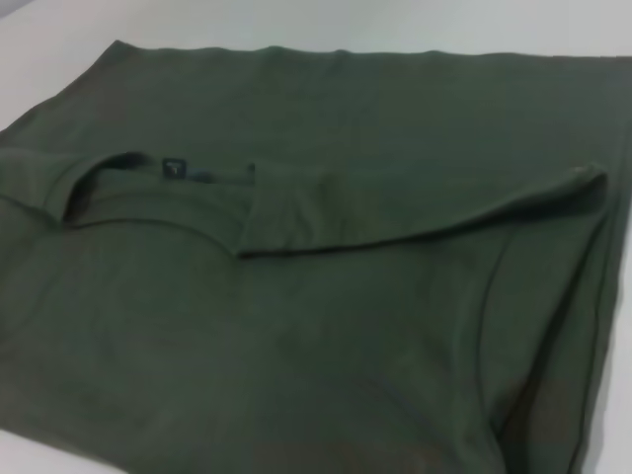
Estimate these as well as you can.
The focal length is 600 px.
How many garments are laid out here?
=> There is one garment laid out.
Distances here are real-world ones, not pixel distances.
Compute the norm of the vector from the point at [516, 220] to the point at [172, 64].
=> 427 millimetres
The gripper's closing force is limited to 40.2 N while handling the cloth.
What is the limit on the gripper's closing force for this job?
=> The closing force is limited to 40.2 N.
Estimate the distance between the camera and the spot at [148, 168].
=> 459 millimetres
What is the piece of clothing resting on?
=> The clothing is lying on a pale, whitish surface.
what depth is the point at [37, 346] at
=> 336 millimetres
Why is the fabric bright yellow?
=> It isn't yellow; it's dark green.
